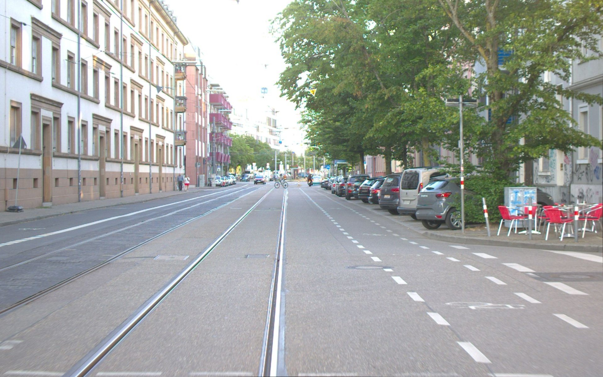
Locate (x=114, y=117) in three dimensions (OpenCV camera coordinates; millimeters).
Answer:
(-10768, -3910, 62680)

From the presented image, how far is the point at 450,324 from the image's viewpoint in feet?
35.1

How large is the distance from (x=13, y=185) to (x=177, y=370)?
33932 mm

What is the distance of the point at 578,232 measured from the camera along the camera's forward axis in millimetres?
24322

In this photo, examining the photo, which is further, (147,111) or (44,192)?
(147,111)

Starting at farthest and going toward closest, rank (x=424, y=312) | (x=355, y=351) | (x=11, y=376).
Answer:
(x=424, y=312) → (x=355, y=351) → (x=11, y=376)

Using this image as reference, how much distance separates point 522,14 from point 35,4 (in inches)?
945

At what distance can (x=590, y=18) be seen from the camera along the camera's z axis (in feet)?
80.2

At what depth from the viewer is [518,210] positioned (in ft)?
84.1

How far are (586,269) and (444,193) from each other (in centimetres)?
1293

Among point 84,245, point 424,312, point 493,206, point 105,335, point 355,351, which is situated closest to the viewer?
point 355,351

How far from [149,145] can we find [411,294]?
65618 mm

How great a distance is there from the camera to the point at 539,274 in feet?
53.5

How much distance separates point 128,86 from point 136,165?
5.83 meters

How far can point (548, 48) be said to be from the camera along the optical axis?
24810 mm

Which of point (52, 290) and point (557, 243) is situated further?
point (557, 243)

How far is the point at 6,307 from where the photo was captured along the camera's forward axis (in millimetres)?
12524

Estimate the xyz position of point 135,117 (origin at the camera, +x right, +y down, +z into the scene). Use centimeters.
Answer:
(-1088, -441, 7139)

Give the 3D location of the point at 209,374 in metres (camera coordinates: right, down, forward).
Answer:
(-0.68, 1.42, 8.13)

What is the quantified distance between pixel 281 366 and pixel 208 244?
1434cm

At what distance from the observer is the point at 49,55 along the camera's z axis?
1848 inches

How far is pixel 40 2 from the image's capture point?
148 ft

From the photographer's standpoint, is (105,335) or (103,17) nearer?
(105,335)
